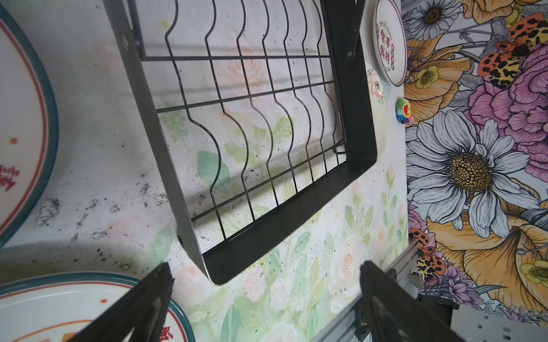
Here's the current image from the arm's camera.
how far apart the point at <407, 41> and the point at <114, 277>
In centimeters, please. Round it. About 89 centimeters.
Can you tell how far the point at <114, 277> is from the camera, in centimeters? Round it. About 13 centimeters.
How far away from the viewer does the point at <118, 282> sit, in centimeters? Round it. About 14 centimeters.
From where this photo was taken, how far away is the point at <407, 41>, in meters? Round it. About 0.63 meters.
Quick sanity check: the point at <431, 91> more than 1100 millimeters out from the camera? No.
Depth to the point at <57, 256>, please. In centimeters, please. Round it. About 13 centimeters.
